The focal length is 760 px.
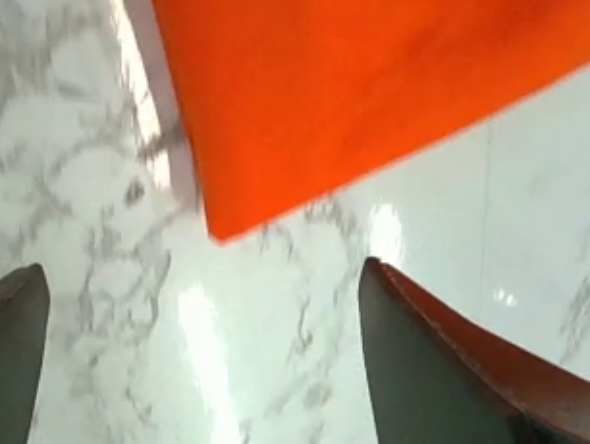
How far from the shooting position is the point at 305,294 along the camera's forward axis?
0.878 feet

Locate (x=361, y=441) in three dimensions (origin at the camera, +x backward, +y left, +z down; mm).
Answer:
(-330, -27, 93)

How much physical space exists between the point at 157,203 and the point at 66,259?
0.030 m

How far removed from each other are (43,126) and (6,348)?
8.6 centimetres

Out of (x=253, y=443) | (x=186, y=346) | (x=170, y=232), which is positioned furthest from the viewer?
(x=253, y=443)

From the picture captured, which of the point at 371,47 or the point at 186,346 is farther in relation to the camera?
the point at 186,346

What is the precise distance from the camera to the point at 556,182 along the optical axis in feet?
1.011

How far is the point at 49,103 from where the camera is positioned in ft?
0.610

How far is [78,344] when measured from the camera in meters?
0.228

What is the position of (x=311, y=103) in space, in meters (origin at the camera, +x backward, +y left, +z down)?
(-0.205, -0.004, -0.032)

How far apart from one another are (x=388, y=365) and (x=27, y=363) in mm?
63

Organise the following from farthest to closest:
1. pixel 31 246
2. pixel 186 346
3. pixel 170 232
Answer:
1. pixel 186 346
2. pixel 170 232
3. pixel 31 246

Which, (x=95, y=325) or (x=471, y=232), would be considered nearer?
(x=95, y=325)

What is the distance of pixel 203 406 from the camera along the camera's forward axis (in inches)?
10.62

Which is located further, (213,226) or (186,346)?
(186,346)

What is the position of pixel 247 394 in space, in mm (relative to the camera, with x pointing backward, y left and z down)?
(-278, 18, 63)

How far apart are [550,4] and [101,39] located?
0.430 feet

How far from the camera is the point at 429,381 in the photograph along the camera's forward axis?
109 millimetres

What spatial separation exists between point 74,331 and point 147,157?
0.060m

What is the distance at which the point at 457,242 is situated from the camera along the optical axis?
0.971 ft

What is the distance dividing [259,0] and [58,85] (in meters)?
0.055

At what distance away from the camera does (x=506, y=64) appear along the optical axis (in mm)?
230

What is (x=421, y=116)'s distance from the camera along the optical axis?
0.225 metres
